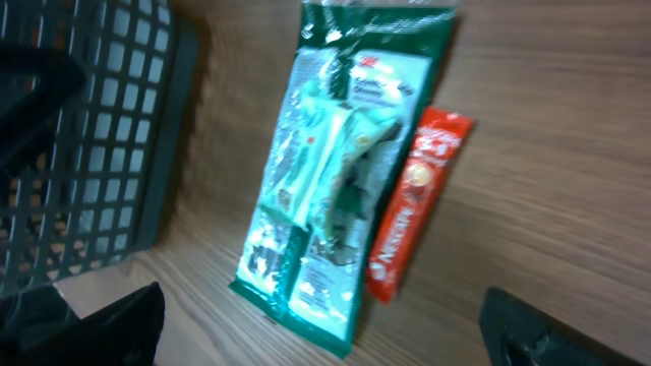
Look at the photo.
Quick one: depth of the point at (594, 80), in millimetres?
=> 201 mm
How far does the camera sit from the point at (455, 215), in millimetres?
=> 243 mm
ok so the point at (294, 220) and the point at (97, 186), which one is further away from the camera in this shot
=> The point at (97, 186)
Would the point at (254, 115) be farther from the viewpoint than the point at (313, 139)?
=> Yep
